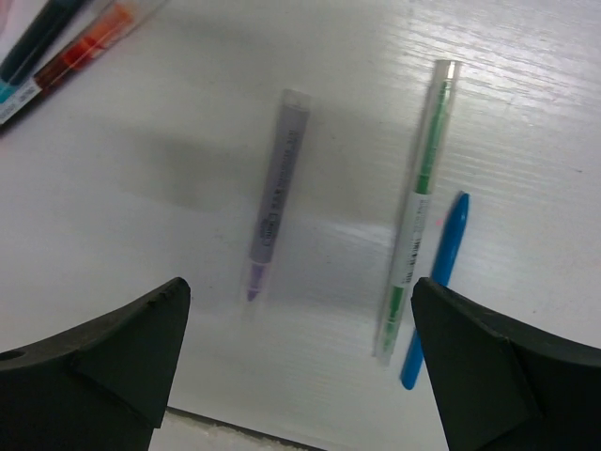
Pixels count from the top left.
(1) A puck slides from the green pen at x=441, y=93 horizontally toward the left border of the image. Will it go over the image's central vertical line?
Solution: yes
(2) Stitching this image onto the right end of a panorama, would the green pen at x=441, y=93 sit nearer the stitch line than the far edge?
Solution: no
(3) Turn the image upside down: which of the blue pen at x=454, y=230 or the green pen at x=441, y=93 would now appear higher?
Solution: the blue pen
